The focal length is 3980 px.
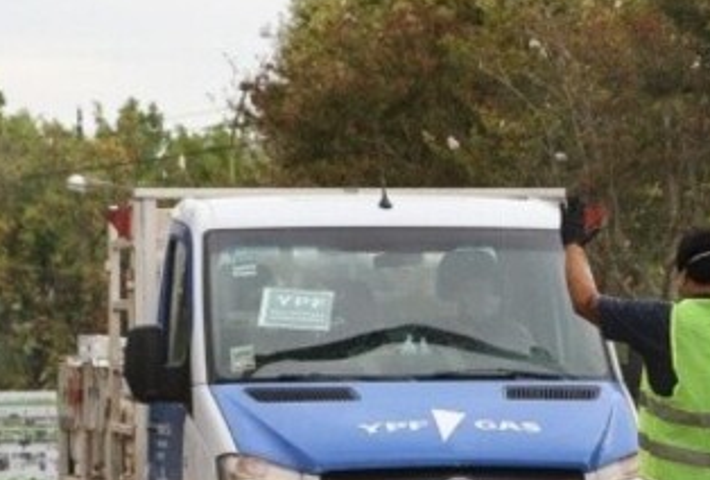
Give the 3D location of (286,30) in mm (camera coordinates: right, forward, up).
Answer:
(-1182, 68611, 3593)

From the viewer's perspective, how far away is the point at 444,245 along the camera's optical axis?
18568 mm

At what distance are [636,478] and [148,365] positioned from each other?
7.52 feet

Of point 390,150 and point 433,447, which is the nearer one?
point 433,447

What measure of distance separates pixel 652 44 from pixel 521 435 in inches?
1354

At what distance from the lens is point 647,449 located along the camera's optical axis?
15.0 m

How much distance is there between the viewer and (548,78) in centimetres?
5435

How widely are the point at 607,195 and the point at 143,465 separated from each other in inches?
1350

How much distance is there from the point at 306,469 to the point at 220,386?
882 millimetres

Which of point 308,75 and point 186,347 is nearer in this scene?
point 186,347

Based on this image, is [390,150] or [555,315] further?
[390,150]

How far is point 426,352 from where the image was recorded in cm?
1811

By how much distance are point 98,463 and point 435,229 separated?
3.54m

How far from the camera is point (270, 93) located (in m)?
59.1

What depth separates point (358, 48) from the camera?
5799cm

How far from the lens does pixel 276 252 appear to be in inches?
727

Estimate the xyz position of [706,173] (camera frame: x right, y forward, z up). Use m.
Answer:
(4.68, 52.91, 0.89)

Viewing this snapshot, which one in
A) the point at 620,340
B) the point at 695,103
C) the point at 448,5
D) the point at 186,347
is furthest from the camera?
the point at 448,5

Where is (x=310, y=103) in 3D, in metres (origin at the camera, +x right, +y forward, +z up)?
(-0.63, 57.53, 1.97)

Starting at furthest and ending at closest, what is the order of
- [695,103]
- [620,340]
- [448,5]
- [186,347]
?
[448,5], [695,103], [186,347], [620,340]

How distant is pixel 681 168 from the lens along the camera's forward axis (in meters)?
52.9

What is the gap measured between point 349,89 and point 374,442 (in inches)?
1586

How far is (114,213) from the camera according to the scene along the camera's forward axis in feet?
71.1
